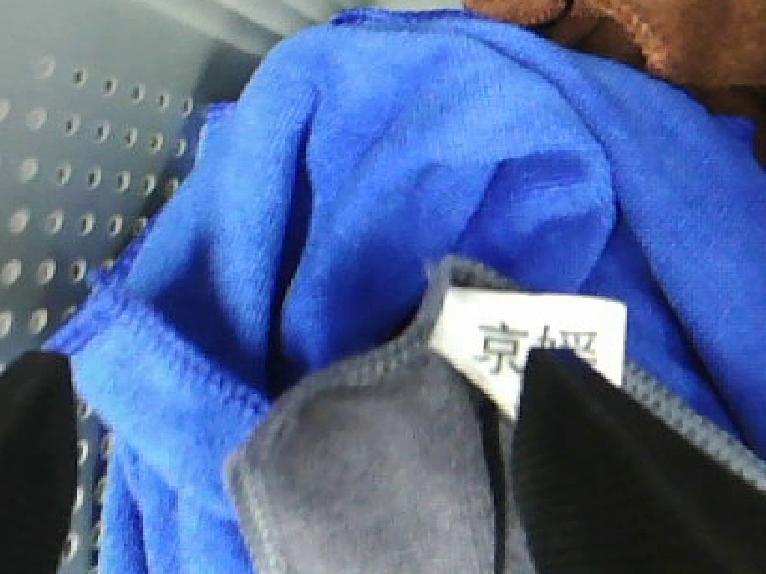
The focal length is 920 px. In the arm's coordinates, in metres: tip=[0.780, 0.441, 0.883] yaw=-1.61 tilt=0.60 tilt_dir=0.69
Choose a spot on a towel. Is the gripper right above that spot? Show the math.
Towel: at (372, 514)
Spot straight below the gripper: (381, 378)
Error right in the picture ≈ -0.005 m
Error up in the picture ≈ -0.026 m
Picture right, in the arm's axes = (cos(yaw), sin(yaw)) = (cos(-1.61), sin(-1.61)) = (-0.039, -0.999)
Picture up, in the arm's axes = (-sin(yaw), cos(yaw)) = (0.999, -0.039)
Move = error right × picture right + error up × picture up = -0.005 × (-0.039, -0.999) + (-0.026) × (0.999, -0.039) = (-0.026, 0.006) m
New position = tip + move = (0.780, 0.441) + (-0.026, 0.006) = (0.754, 0.447) m
Length of the move = √((-0.026)² + 0.006²) = 0.027 m
Lined up (within 0.02 m)? 0.027 ≥ 0.02, so no
